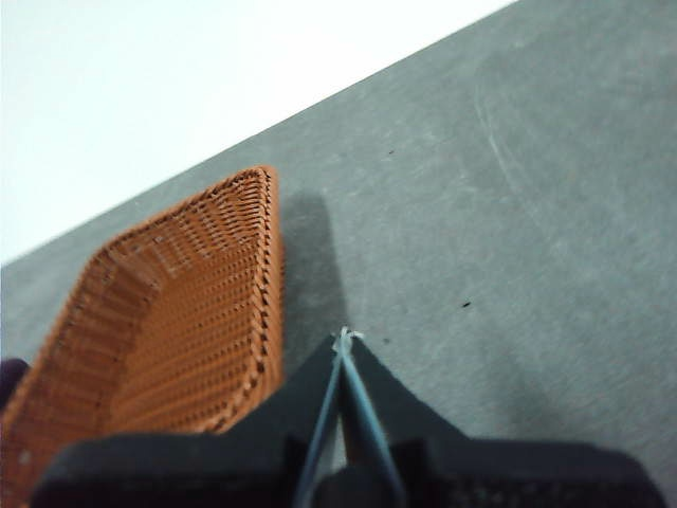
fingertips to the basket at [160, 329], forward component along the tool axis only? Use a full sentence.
The axial distance from the jaws to the basket at [160, 329] is 22.8 cm.
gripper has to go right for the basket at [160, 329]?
No
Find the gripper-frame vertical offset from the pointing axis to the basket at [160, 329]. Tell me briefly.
Move the gripper 12.8 cm down.
